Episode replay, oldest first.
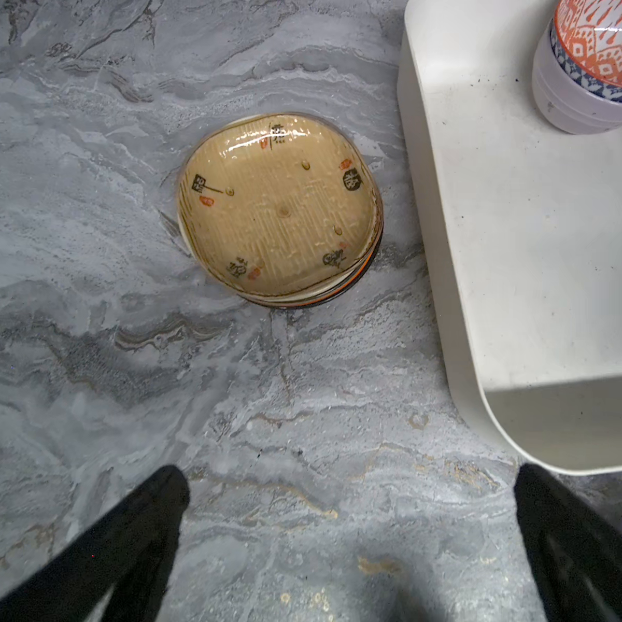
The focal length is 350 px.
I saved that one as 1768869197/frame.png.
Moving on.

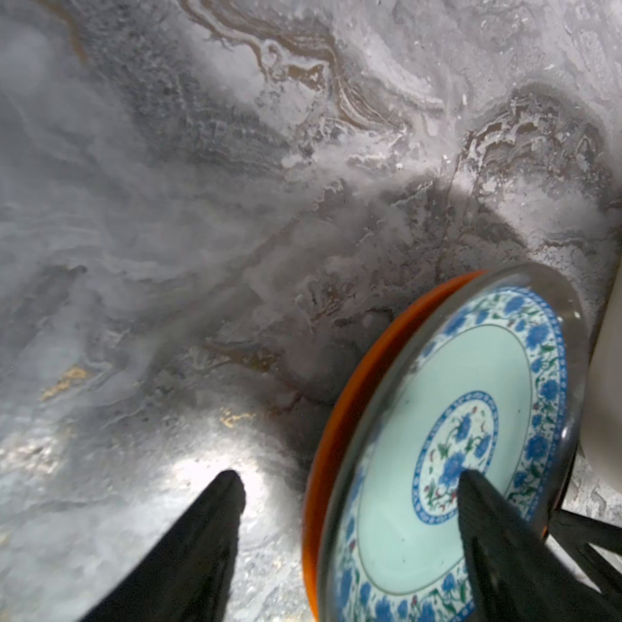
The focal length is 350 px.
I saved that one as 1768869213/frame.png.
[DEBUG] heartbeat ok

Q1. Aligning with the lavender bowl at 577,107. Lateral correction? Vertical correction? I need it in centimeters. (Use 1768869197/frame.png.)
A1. 19.6 right, 8.5 up

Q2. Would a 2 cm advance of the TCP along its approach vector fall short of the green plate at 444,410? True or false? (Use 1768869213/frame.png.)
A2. true

